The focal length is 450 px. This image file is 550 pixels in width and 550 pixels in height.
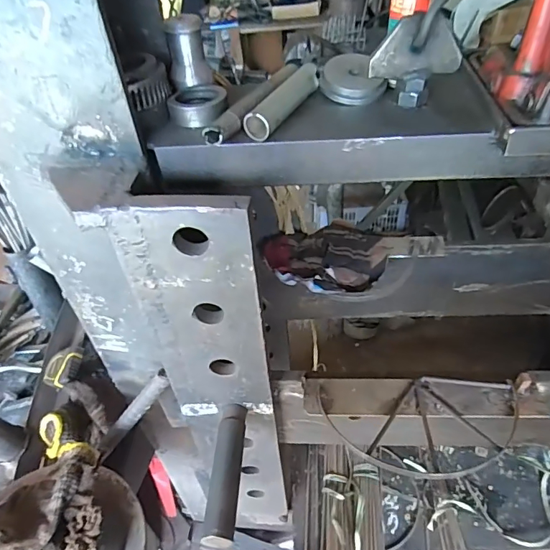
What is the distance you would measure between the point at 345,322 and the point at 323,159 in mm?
1346

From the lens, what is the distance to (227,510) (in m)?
0.48

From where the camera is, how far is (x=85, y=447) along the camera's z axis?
55.5 cm

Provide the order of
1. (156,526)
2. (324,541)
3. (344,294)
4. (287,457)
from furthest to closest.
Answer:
(156,526) → (287,457) → (324,541) → (344,294)

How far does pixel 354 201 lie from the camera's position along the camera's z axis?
208.1cm

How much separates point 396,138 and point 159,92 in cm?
23.7

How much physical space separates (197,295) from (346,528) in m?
0.73

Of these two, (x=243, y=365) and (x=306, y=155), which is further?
(x=243, y=365)

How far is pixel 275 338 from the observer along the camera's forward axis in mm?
945

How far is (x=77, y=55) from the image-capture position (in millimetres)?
367

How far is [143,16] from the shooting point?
1.575 ft

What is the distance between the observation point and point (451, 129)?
0.41m

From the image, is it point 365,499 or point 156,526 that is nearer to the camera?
point 365,499

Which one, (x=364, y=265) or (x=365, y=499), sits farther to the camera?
(x=365, y=499)

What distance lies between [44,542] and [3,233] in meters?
0.46

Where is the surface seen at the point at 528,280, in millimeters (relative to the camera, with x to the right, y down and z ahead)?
(438, 9, 762)

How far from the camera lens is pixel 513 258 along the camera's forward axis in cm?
72.4

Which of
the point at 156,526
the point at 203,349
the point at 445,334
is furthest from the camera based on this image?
the point at 445,334

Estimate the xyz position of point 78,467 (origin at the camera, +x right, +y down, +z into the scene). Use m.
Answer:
(-0.228, 0.224, 0.524)

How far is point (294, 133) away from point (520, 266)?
20.07 inches

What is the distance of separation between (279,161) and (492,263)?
476 millimetres

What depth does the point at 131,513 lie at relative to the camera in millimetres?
561

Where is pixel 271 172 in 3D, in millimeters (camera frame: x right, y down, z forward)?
(-3, -99, 435)
